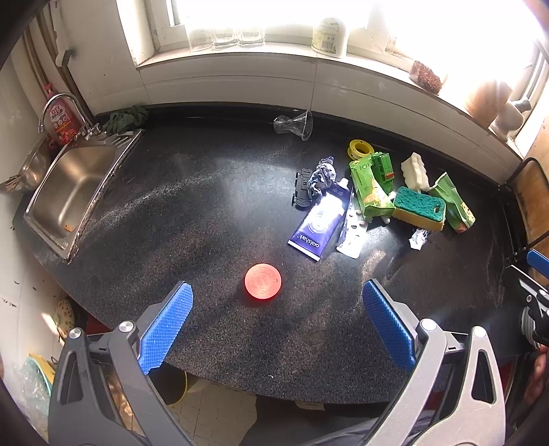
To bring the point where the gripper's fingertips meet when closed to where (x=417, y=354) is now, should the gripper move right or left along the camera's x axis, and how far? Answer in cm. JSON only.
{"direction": "right", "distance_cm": 5.4}

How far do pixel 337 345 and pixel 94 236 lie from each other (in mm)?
492

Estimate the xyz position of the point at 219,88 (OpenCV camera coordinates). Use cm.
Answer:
(-13.2, -31.2, 40.8)

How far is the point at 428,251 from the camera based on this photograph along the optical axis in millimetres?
316

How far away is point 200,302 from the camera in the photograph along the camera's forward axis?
277 millimetres

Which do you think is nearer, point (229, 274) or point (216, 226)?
point (229, 274)

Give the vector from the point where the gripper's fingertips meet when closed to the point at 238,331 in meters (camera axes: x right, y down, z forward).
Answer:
(-0.051, 0.117, 0.130)

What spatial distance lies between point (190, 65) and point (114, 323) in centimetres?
54.4

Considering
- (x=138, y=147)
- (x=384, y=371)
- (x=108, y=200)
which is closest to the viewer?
(x=384, y=371)

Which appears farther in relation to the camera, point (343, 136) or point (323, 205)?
point (343, 136)

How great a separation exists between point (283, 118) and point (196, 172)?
8.45 inches

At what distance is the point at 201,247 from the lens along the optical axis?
0.317 metres

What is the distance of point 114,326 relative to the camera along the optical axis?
0.244 metres

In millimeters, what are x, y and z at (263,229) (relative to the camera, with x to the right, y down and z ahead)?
(-19, 12, 333)

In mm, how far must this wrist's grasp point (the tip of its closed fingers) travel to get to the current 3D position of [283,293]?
171

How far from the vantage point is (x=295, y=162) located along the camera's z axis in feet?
1.313

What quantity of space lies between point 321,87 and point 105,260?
1.802 feet

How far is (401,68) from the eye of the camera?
0.322 metres

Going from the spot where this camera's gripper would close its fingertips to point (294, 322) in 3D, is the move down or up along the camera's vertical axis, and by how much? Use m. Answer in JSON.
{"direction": "down", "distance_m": 0.105}

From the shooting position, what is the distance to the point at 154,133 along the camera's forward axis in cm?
45.7

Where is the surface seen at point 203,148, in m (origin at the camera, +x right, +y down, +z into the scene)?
(-0.156, -0.160, 0.420)

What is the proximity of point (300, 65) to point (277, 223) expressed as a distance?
0.314 meters

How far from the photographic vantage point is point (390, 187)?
14.10 inches

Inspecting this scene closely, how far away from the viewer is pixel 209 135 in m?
0.442

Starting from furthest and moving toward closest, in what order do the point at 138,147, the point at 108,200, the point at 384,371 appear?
the point at 138,147 > the point at 108,200 > the point at 384,371

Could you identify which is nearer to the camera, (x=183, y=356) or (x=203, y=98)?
(x=183, y=356)

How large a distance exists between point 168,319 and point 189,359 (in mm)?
226
